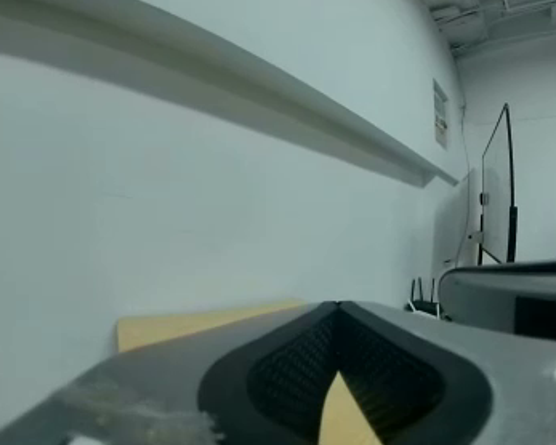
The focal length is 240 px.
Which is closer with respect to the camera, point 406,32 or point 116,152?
point 116,152

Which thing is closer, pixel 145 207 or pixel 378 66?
pixel 145 207

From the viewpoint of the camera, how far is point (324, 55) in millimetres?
727

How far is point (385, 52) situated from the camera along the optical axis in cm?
97.6

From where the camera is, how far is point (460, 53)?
1787 mm

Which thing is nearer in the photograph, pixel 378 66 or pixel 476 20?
pixel 378 66

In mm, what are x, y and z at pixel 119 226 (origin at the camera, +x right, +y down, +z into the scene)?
(-405, 22, 592)

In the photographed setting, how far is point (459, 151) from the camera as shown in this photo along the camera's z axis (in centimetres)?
183.8

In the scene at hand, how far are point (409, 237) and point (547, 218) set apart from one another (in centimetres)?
135.5

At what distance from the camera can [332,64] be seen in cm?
75.4

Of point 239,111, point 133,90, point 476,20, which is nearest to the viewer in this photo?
point 133,90

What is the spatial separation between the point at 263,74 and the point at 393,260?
4.234 ft

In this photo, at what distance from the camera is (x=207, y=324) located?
654 millimetres

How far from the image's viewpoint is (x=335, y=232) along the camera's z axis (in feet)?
3.518

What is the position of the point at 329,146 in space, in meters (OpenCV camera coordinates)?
(0.221, -0.334, 1.008)

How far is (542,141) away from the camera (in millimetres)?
1271

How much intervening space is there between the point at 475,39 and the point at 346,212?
102.30 inches

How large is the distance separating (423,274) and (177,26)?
6.745ft

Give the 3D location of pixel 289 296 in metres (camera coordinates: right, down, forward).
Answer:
(0.038, 0.287, 0.936)

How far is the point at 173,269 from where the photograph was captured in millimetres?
685

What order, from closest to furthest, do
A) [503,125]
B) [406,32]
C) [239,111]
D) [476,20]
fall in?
[239,111] → [503,125] → [406,32] → [476,20]

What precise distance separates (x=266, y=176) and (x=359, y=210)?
0.567 m

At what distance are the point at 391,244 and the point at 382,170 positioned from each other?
1.535ft
